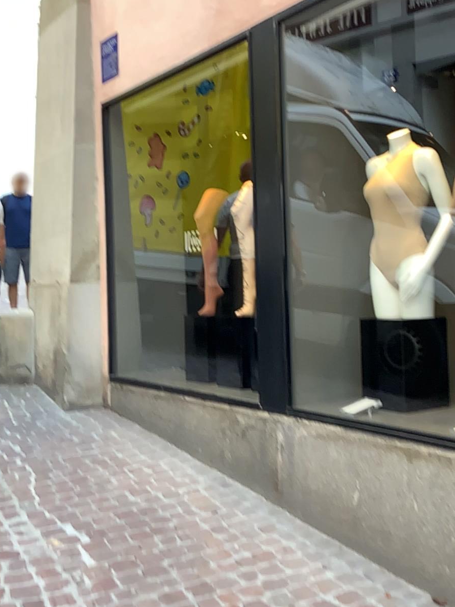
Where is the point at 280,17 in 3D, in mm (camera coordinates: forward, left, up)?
(3538, -233, 1275)

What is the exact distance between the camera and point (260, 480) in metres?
3.87

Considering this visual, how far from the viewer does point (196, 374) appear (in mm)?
4395

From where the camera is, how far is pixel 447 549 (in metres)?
2.85

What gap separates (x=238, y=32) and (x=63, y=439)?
241 centimetres

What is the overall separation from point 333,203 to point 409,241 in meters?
0.50

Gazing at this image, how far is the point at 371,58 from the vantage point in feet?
12.9

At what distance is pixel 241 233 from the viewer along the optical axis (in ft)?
12.1

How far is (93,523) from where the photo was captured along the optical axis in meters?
3.50

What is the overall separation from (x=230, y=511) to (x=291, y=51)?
2.13 m

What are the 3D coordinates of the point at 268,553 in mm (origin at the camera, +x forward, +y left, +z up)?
(3242, -164, -988)

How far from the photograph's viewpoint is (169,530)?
3.44 m

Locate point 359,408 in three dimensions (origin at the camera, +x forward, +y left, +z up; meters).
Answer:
(3.55, -0.58, -0.46)

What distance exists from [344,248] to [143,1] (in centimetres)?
207

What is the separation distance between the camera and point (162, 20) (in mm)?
4542

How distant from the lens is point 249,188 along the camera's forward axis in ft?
12.1
